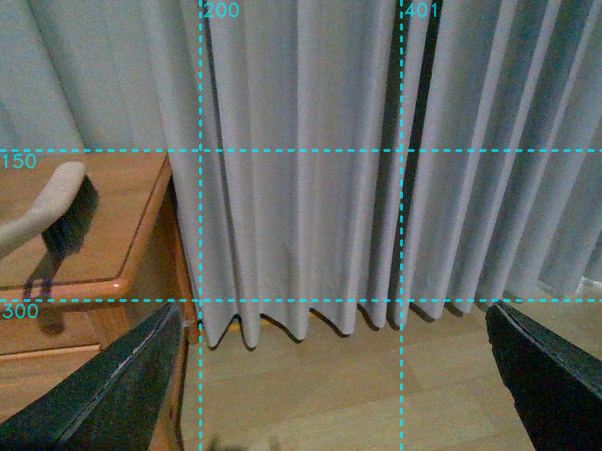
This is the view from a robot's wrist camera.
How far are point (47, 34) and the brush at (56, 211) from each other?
About 388 millimetres.
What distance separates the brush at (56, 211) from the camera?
About 403 millimetres.
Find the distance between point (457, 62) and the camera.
About 686 millimetres.
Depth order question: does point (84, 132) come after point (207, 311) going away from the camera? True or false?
False.
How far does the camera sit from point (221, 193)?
About 786 millimetres.
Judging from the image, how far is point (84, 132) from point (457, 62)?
About 705 millimetres.
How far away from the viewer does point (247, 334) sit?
About 915 millimetres.
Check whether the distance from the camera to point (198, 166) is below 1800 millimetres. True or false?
True.
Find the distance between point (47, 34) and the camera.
About 603 millimetres.
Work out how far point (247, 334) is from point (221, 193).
About 361 millimetres.
